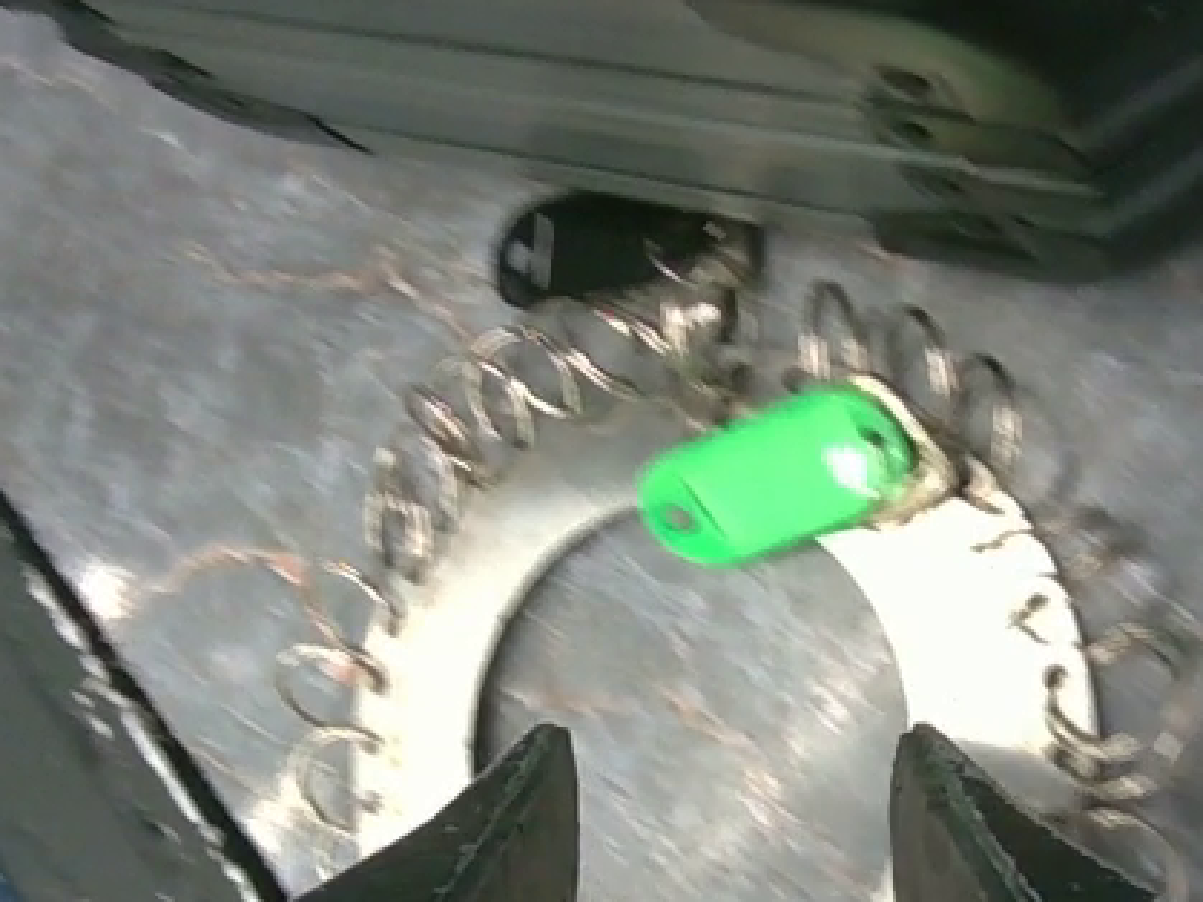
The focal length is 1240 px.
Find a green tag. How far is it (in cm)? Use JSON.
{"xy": [782, 481], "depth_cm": 19.5}
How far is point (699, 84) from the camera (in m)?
0.145
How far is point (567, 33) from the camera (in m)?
0.142
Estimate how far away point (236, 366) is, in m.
0.273
